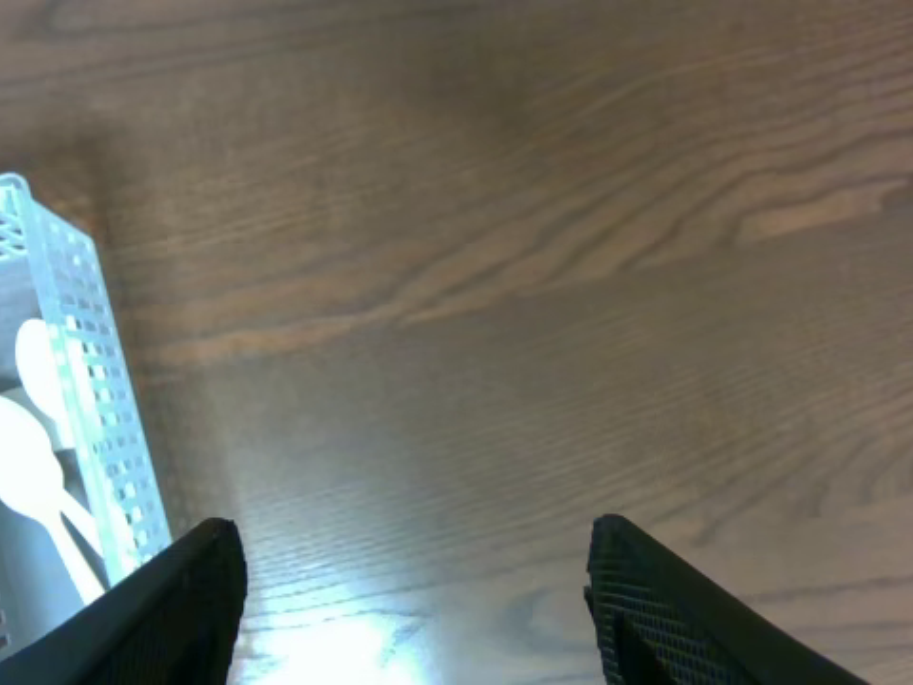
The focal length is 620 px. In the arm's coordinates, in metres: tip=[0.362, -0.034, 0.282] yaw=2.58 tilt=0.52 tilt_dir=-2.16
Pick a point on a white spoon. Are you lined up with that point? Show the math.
White spoon: at (6, 436)
Where the gripper would land: (398, 440)
Gap right in the picture ≈ -0.233 m
Gap up in the picture ≈ 0.000 m
Picture right, in the arm's axes = (cos(yaw), sin(yaw)) = (cos(2.58), sin(2.58)) = (-0.846, 0.533)
Picture up, in the arm's axes = (-sin(yaw), cos(yaw)) = (-0.533, -0.846)
Move = gap right × picture right + gap up × picture up = -0.233 × (-0.846, 0.533) + 0.000 × (-0.533, -0.846) = (0.197, -0.124) m
Target = tip + move = (0.362, -0.034) + (0.197, -0.124) = (0.559, -0.158) m
Length of the move = √(0.197² + (-0.124)²) = 0.233 m
Lined up (within 0.02 m)? 0.233 ≥ 0.02, so no
